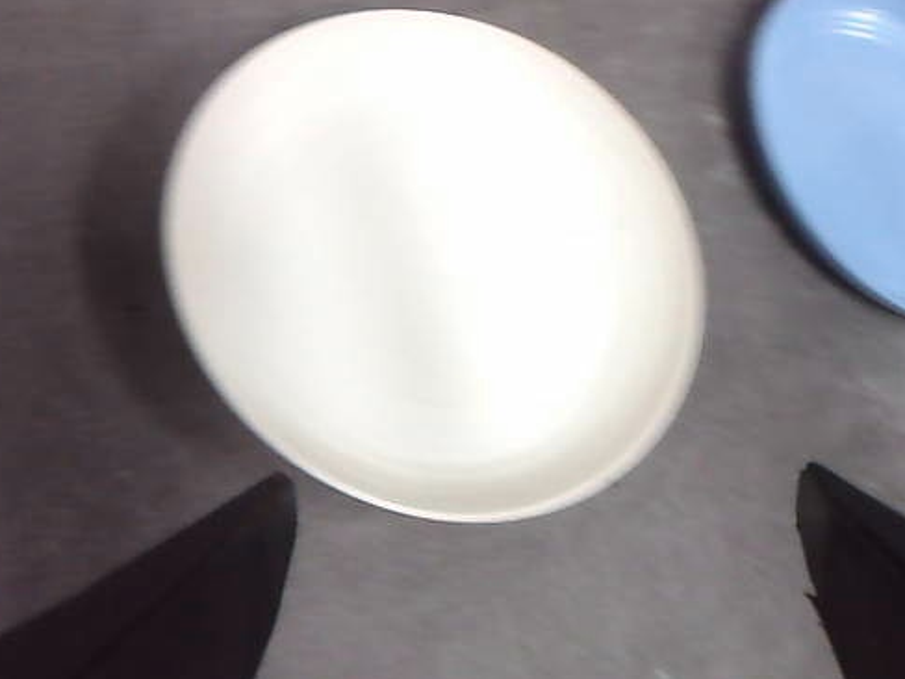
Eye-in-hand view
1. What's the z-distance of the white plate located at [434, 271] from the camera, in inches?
roughly 13.2 in
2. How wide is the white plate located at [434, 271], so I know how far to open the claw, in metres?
roughly 0.208 m
